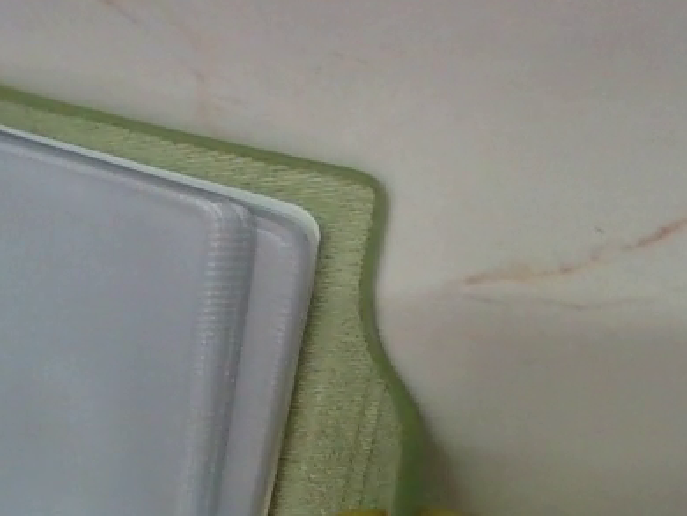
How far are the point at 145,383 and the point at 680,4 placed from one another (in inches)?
3.37

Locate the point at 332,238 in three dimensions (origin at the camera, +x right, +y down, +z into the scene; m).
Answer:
(-0.001, -0.002, 0.093)

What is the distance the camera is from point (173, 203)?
97mm

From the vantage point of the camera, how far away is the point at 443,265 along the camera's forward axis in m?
0.09

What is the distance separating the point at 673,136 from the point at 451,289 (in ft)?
0.10

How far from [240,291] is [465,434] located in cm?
3.7

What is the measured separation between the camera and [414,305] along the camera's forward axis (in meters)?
0.09

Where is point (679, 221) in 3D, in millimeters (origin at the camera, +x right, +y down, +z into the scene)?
(39, -4, 78)

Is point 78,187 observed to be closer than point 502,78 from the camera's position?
No

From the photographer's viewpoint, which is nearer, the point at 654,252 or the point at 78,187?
the point at 654,252

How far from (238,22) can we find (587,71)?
44mm

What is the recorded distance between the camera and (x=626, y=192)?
8.0 cm

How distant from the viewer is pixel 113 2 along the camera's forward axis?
0.321 feet

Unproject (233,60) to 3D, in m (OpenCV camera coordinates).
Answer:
(-0.014, -0.026, 0.093)

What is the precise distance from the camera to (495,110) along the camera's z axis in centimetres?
8.3

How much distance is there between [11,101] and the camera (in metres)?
0.10

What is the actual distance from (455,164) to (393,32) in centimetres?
1.8

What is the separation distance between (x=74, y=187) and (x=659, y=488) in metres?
0.09

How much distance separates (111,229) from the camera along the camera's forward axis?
0.333 ft

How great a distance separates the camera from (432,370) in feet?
0.30
